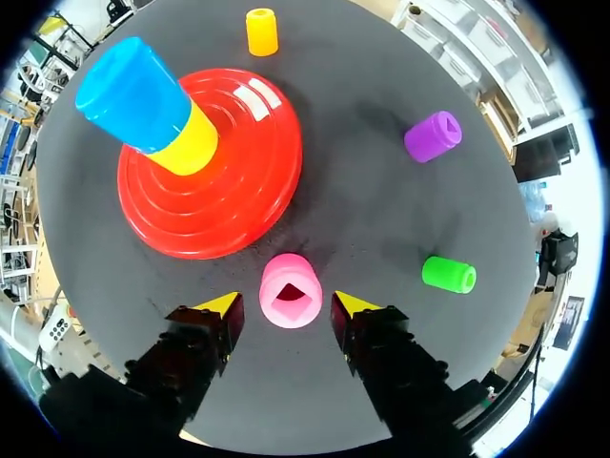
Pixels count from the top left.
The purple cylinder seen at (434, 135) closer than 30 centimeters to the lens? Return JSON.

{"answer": true}

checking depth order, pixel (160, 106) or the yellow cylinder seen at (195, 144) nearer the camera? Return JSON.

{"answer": "pixel (160, 106)"}

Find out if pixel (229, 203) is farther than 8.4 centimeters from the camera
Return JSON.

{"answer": true}

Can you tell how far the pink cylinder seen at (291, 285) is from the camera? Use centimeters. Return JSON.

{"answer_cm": 10.4}

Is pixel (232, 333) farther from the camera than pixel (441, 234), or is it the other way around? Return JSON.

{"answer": "pixel (441, 234)"}

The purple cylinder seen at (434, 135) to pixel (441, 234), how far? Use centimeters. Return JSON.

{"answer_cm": 9.7}

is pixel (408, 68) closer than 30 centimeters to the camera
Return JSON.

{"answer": true}

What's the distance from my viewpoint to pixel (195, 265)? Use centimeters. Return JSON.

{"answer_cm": 15.2}

